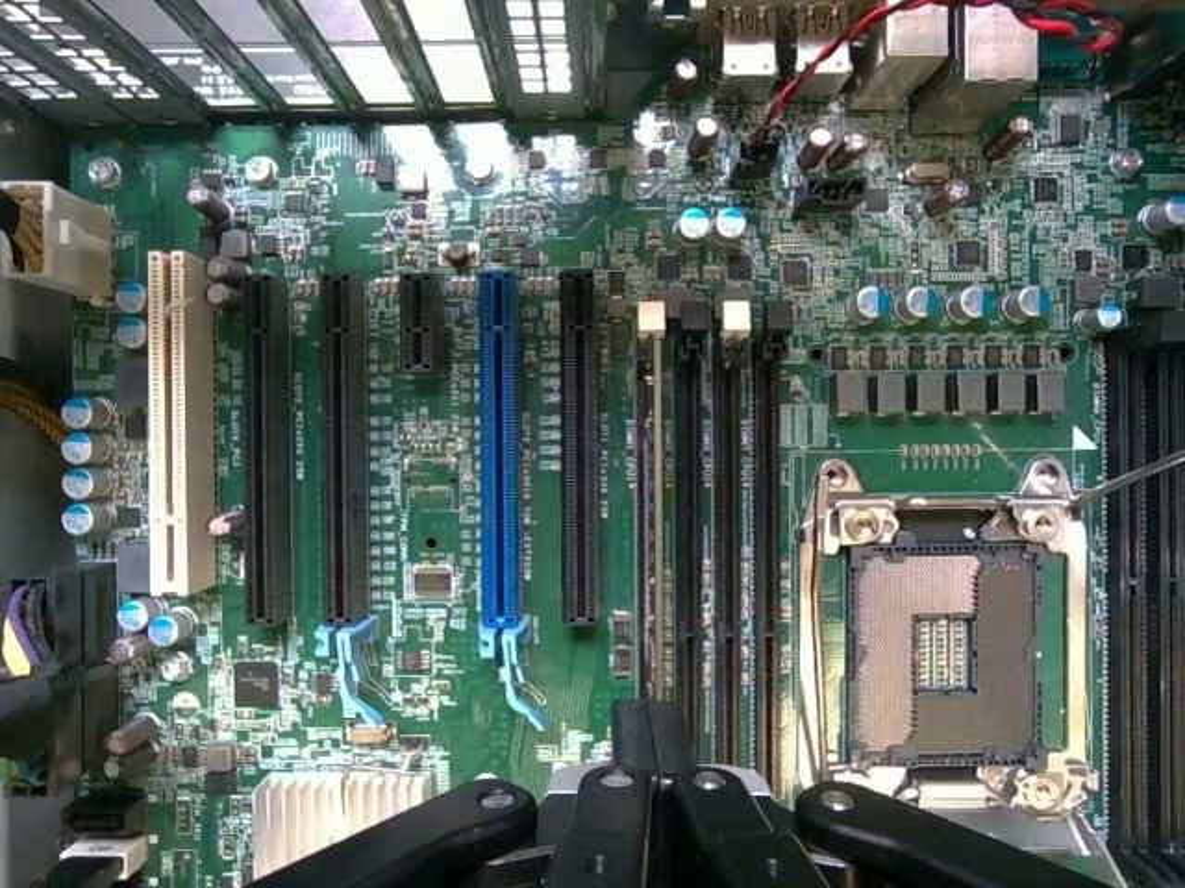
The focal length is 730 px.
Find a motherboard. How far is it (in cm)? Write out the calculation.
Location: (487, 433)
Edge pixels: (76, 504), (1103, 467)
Apparent span = sqrt((1103 - 76)**2 + (504 - 467)**2) = 1028 px
True span ~ 27.2 cm
Distance = focal length * true span / apparent span = 730 * 27.2 / 1028 = 19.3 cm
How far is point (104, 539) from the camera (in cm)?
19.3
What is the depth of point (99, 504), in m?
0.19
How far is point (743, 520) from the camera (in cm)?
19.2
